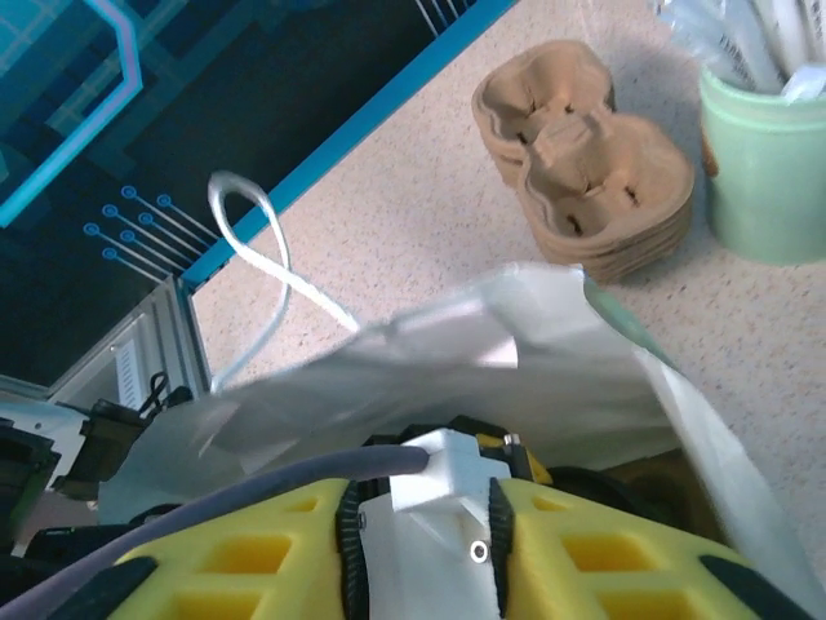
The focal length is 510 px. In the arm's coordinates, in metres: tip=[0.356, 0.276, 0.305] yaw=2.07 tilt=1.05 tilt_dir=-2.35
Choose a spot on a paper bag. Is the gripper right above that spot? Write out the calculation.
Paper bag: pixel (518, 351)
Going straight down, the gripper lands at: (484, 524)
Offset right in the image ≈ 0.001 m
Offset up in the image ≈ 0.063 m
Image right, in the arm's axes = (cos(yaw), sin(yaw)) = (cos(2.07), sin(2.07)) = (-0.479, 0.878)
Image up, in the arm's axes = (-sin(yaw), cos(yaw)) = (-0.878, -0.479)
Move = offset right * image right + offset up * image up = 0.001 * (-0.479, 0.878) + 0.063 * (-0.878, -0.479) = (-0.056, -0.029) m
Target = tip + move = (0.356, 0.276) + (-0.056, -0.029) = (0.300, 0.247) m
Distance to move = sqrt((-0.056)^2 + (-0.029)^2) = 0.063 m
Lined up (within 0.02 m)? 0.063 >= 0.02, so no
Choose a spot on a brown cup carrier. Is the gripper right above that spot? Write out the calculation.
Brown cup carrier: pixel (555, 80)
Going straight down, the gripper lands at: (484, 524)
Offset right in the image ≈ 0.026 m
Offset up in the image ≈ 0.383 m
Image right, in the arm's axes = (cos(yaw), sin(yaw)) = (cos(2.07), sin(2.07)) = (-0.479, 0.878)
Image up, in the arm's axes = (-sin(yaw), cos(yaw)) = (-0.878, -0.479)
Move = offset right * image right + offset up * image up = 0.026 * (-0.479, 0.878) + 0.383 * (-0.878, -0.479) = (-0.349, -0.161) m
Target = tip + move = (0.356, 0.276) + (-0.349, -0.161) = (0.007, 0.115) m
Distance to move = sqrt((-0.349)^2 + (-0.161)^2) = 0.384 m
Lined up (within 0.02 m)? 0.384 >= 0.02, so no
